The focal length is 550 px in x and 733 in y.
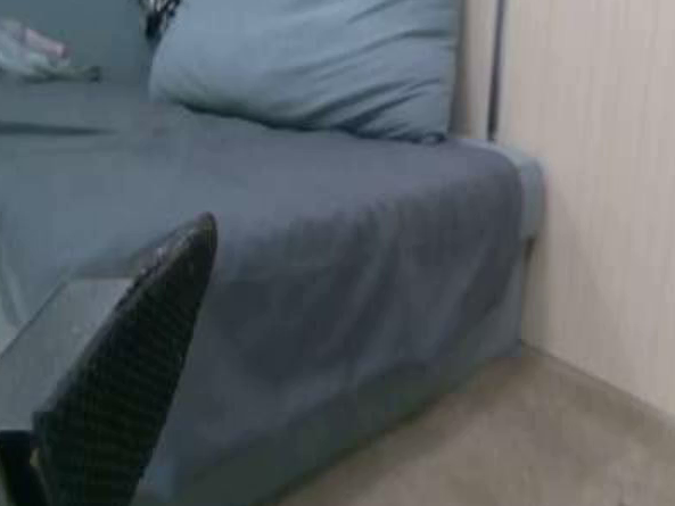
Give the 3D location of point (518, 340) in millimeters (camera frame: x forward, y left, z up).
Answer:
(1127, -379, -138)

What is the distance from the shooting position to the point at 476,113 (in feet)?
3.718

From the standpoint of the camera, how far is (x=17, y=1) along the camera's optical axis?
1.545m

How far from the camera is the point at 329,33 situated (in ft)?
3.500

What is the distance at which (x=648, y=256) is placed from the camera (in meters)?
0.899

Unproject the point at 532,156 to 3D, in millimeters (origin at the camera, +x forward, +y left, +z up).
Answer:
(1037, -379, 141)

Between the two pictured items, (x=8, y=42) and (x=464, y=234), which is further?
(x=8, y=42)

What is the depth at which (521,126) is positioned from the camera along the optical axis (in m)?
1.054

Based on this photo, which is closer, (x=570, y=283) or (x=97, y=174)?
(x=97, y=174)

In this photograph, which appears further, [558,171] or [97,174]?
[558,171]

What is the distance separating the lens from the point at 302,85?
3.487 feet

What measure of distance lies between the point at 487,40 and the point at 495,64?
0.133 ft

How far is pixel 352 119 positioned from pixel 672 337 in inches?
25.33

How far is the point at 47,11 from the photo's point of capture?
1.579m

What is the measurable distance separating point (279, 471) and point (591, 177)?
65.8 centimetres

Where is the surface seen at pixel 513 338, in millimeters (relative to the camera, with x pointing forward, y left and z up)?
(1111, -364, -133)

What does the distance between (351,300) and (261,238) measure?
141 mm

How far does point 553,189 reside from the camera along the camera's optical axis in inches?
40.24

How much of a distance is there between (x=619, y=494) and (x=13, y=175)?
85.3 centimetres

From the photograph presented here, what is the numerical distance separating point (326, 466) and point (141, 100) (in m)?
0.730

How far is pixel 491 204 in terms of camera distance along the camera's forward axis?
908mm

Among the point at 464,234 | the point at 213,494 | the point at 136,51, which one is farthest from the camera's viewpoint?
the point at 136,51

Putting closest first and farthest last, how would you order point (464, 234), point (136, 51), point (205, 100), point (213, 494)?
point (213, 494)
point (464, 234)
point (205, 100)
point (136, 51)
